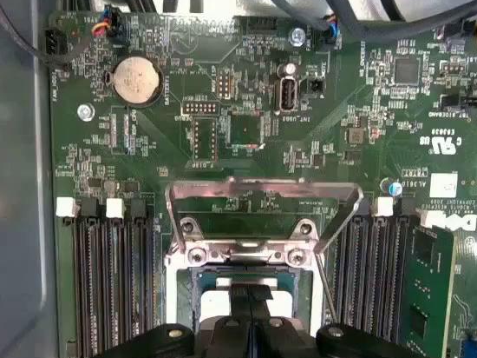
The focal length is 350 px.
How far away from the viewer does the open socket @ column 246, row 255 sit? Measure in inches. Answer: 6 in
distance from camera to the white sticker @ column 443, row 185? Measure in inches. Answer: 7 in
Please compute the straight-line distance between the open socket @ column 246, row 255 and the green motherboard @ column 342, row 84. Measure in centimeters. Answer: 9 cm
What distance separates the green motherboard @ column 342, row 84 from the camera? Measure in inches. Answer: 6 in
